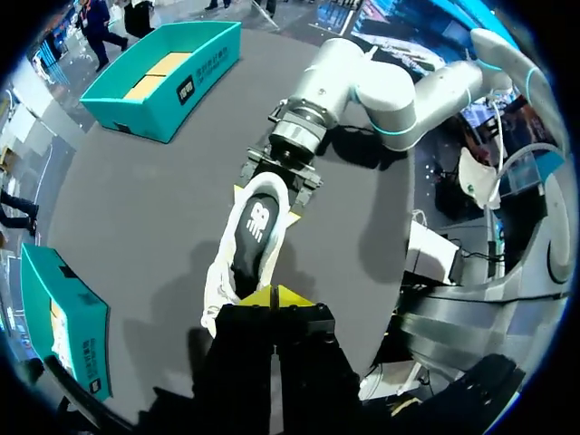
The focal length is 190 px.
Comparing the surface at 307,154 and the surface at 192,79, the more distant object is the surface at 192,79.
The dark insole at 256,222 appears at a camera distance of 0.31 metres.
Checking the shoe at 246,249 against the surface at 262,175, the one with less depth is the surface at 262,175.
